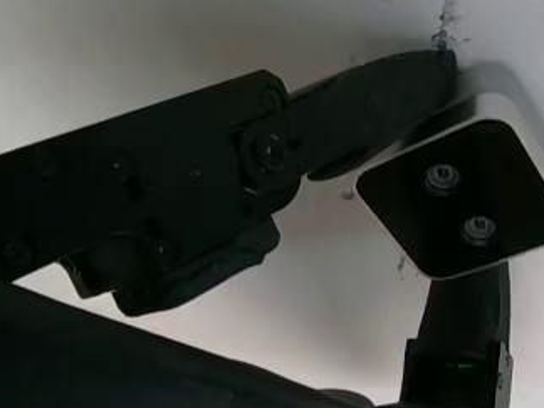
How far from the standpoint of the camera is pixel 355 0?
151mm

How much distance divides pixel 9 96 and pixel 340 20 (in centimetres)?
9.7

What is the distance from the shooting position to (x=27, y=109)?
0.196 m

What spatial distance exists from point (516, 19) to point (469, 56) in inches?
0.54

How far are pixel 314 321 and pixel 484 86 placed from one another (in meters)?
0.130

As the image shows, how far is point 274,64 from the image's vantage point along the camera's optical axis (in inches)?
6.59

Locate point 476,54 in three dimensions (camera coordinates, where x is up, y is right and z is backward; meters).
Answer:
(0.035, 0.048, -0.152)

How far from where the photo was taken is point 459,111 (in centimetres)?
13.3

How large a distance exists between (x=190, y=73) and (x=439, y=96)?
0.226ft

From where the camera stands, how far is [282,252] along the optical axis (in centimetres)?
22.2

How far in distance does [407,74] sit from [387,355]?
156 mm

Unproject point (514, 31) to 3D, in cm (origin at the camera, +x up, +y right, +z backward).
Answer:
(3.9, 5.5, -14.6)

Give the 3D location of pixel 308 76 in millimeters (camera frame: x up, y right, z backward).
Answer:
(32, 9, -168)

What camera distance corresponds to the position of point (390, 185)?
0.145 metres

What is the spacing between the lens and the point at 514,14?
5.64 inches

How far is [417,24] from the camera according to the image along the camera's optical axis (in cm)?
15.1

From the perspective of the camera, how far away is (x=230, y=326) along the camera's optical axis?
0.862 feet
